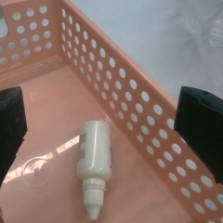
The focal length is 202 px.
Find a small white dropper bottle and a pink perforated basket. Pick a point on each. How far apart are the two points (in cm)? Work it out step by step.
Small white dropper bottle: at (94, 155), depth ≈ 17.5 cm
Pink perforated basket: at (116, 88), depth ≈ 19.6 cm
Gap in the image plane ≈ 6.4 cm
Depth gap = 19.6 − 17.5 = 2.1 cm
Distance = √(gap in the image plane² + depth gap²) = √(6.4² + 2.1²) = 6.7 cm
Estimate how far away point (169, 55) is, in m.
0.30
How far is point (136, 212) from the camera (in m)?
0.18
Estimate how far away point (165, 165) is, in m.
0.18
